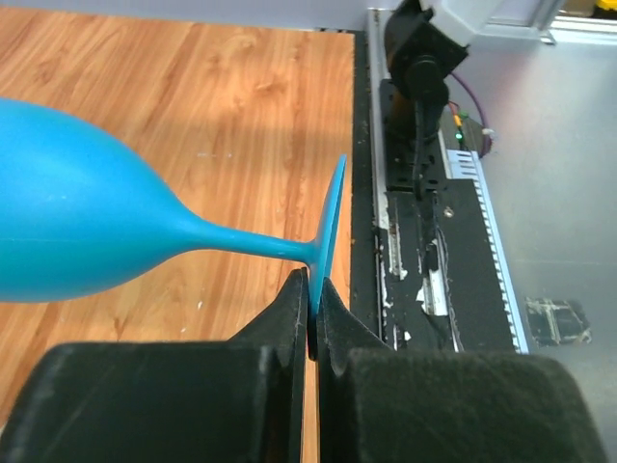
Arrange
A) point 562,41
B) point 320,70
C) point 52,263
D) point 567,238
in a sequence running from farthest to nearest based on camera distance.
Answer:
point 562,41 > point 320,70 > point 567,238 > point 52,263

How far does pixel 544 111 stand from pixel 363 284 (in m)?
0.382

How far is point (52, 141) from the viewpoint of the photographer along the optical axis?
124mm

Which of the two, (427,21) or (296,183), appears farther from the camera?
(296,183)

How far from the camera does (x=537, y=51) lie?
60.5 centimetres

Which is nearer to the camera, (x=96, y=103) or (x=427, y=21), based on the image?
(x=427, y=21)

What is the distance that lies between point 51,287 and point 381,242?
308 mm

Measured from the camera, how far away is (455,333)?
13.26 inches

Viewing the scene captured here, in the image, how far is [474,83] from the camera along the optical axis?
1.797 feet

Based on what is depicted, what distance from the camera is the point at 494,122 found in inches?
19.82

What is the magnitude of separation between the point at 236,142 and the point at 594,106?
50.6 centimetres

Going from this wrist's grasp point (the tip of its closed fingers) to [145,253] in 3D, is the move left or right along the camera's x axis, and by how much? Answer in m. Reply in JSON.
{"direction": "left", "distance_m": 0.060}

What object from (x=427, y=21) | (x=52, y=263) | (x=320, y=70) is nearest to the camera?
(x=52, y=263)

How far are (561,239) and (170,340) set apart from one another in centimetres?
40.7

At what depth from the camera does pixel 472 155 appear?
1.530 ft

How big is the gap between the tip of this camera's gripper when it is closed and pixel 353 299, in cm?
21.7

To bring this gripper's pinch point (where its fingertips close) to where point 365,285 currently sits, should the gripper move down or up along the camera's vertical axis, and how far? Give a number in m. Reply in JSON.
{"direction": "down", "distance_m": 0.030}

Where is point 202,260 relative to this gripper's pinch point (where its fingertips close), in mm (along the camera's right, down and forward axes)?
(-108, 7, 219)

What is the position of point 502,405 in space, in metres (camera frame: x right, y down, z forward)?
(0.016, 0.014, 0.031)

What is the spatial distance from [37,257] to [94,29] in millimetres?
621

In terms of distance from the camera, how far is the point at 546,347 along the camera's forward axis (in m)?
0.334

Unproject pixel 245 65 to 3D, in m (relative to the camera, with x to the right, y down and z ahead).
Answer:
(-0.101, -0.248, 0.548)

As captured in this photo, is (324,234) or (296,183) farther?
(296,183)

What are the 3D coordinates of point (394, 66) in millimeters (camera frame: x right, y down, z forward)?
(80, -167, 371)

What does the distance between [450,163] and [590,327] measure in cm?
22.5

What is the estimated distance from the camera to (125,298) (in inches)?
13.49

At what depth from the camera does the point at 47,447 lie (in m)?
0.029
